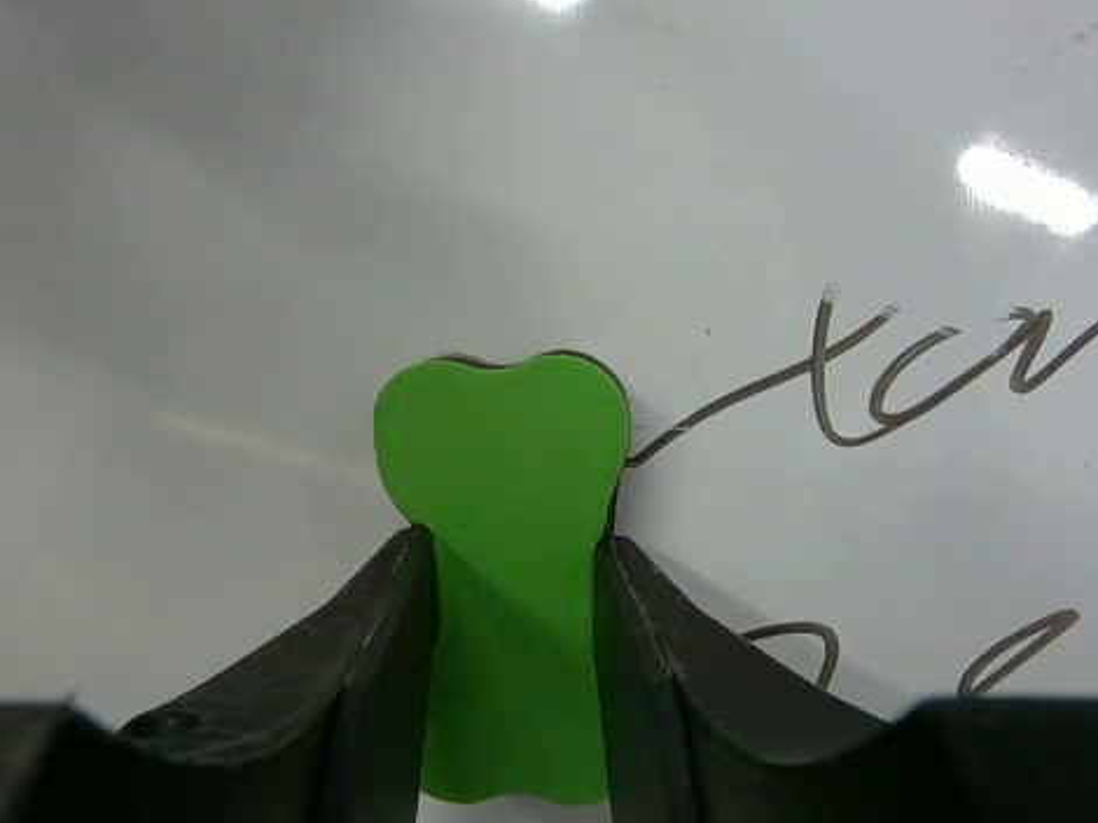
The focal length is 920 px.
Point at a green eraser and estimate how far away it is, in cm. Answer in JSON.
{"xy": [501, 459], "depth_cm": 14.2}
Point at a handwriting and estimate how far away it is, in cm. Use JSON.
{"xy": [1033, 323], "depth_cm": 15.3}
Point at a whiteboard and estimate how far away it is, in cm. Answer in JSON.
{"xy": [162, 155], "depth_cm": 14.6}
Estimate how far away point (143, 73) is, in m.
0.145
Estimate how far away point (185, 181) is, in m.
0.147
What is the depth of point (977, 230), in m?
0.151
